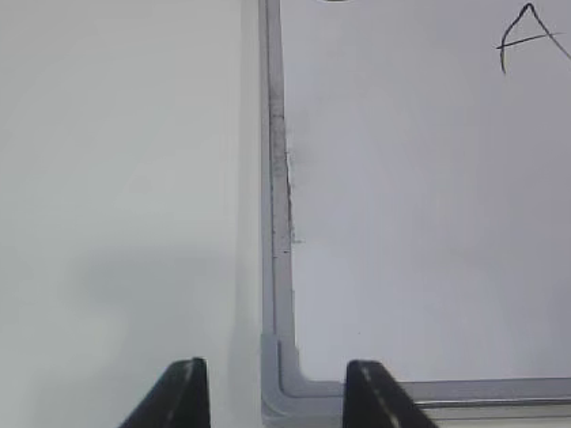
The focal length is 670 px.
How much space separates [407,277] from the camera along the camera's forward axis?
0.385 metres

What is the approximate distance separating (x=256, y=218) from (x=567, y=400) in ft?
0.664

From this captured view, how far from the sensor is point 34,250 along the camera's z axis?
0.401 metres

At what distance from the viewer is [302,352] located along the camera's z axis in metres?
0.351

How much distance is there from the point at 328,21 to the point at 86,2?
213 mm

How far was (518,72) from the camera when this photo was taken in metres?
0.512

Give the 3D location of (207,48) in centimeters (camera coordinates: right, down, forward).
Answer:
(-6.4, -13.5, 54.7)

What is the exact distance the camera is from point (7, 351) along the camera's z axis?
35.4 centimetres

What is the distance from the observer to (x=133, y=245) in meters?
0.406

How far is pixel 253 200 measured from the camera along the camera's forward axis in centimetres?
43.3

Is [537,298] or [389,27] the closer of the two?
[537,298]

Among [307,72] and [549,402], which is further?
[307,72]

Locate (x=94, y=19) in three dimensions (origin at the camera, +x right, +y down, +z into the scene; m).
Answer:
(-0.163, -0.165, 0.572)

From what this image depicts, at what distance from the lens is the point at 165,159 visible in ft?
1.501

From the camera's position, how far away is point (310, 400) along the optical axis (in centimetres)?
33.2

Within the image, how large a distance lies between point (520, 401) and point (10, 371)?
261mm

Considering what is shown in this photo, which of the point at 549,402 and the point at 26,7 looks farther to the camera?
the point at 26,7

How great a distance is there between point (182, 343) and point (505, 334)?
6.82 inches

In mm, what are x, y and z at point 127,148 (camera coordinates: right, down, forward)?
(-110, -45, 464)

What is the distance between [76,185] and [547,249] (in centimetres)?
29.7

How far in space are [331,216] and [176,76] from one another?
188 millimetres
